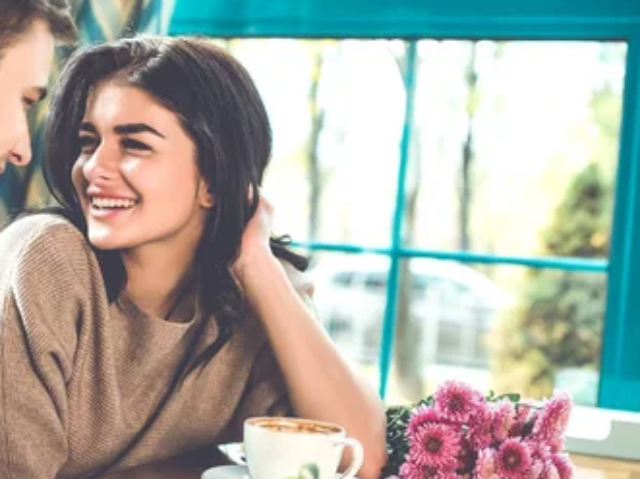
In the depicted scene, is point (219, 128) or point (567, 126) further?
point (567, 126)

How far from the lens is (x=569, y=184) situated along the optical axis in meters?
2.33

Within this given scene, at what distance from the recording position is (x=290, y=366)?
1.53m

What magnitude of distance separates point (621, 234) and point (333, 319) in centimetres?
68

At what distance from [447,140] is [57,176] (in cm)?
105

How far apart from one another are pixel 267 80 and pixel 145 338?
1098 millimetres

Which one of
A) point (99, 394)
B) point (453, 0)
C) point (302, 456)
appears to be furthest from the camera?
point (453, 0)

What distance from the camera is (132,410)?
4.95 feet

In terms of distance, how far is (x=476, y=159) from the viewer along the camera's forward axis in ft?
7.86

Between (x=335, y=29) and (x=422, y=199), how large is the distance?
1.46ft

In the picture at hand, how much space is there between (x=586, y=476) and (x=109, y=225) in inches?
32.2

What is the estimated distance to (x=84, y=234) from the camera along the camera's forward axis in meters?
1.55

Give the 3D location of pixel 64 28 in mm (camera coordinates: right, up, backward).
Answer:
(-338, 281, -1326)

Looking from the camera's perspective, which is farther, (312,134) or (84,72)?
(312,134)

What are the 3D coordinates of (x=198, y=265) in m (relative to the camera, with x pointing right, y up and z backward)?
(-0.20, -0.04, -1.70)

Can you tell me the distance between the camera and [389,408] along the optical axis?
5.27ft

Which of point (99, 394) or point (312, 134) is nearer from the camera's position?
point (99, 394)

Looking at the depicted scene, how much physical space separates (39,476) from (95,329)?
0.81ft

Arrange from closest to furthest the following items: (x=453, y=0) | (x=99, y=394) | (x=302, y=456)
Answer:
(x=302, y=456) < (x=99, y=394) < (x=453, y=0)

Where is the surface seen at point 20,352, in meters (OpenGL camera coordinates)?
(-0.42, -0.16, -1.37)

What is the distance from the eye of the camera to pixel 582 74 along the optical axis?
2.32 meters

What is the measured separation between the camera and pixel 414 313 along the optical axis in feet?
7.85

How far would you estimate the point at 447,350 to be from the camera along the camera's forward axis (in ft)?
7.84
